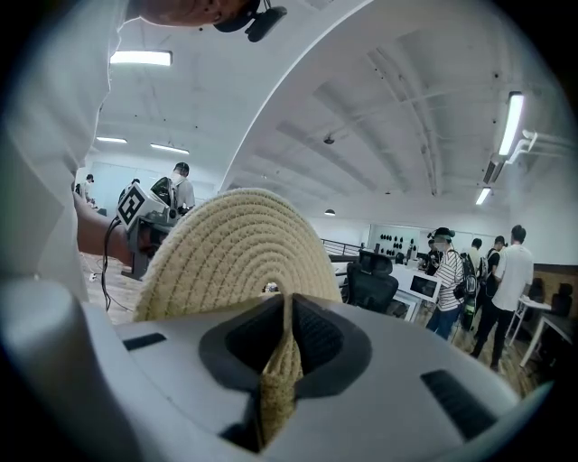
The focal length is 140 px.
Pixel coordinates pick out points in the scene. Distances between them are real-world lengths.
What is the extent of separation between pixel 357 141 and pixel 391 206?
393.2cm

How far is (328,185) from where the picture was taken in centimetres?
604.2

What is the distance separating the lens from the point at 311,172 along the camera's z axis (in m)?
5.176

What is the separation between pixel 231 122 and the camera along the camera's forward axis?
9.546 feet

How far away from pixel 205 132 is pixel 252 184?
3.700 m

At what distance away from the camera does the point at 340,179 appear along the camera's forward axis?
5204mm

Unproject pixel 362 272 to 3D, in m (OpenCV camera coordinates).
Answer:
(0.653, 0.366, 1.085)

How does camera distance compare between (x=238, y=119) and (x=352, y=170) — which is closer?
(x=238, y=119)

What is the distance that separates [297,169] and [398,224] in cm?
489.0

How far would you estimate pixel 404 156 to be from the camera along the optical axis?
8.731 ft

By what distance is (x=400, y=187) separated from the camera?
4.307 metres

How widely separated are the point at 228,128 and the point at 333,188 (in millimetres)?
4971

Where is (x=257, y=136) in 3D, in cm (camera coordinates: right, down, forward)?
(-31.0, -97.0, 124.4)

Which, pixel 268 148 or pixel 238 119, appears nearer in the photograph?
pixel 238 119

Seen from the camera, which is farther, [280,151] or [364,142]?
[280,151]

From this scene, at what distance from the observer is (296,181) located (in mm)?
6241

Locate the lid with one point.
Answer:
[237,248]

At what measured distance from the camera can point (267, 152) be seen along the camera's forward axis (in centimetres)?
417.9
